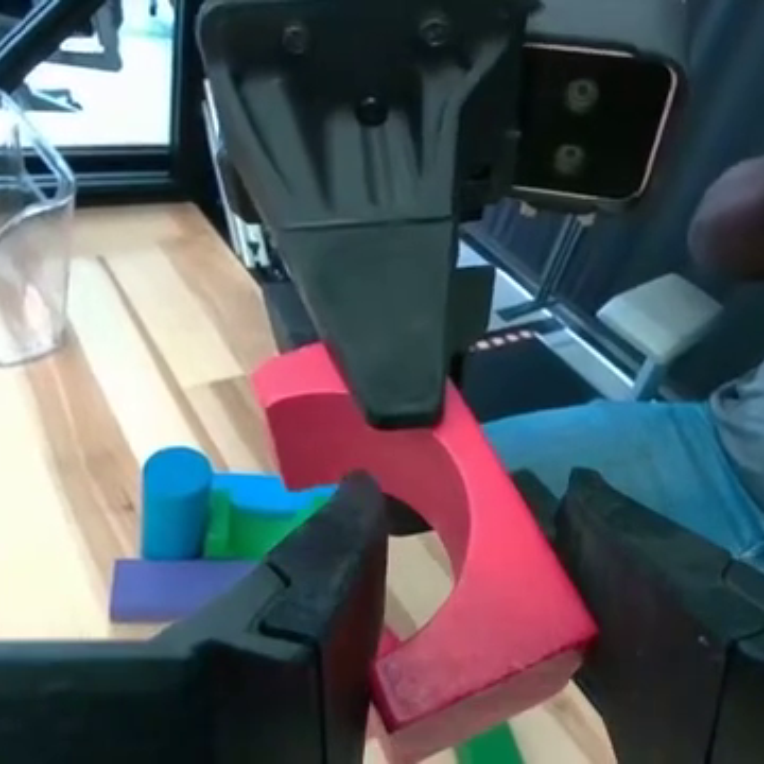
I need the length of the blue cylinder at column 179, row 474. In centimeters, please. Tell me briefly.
It's 5.2 cm long.
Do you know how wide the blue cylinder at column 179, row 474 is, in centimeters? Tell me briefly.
Close to 2.7 cm.
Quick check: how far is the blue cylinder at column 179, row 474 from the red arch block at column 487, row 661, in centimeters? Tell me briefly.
Straight line: 24.1 cm.
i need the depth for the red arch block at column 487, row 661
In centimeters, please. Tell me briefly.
The depth is 8.2 cm.
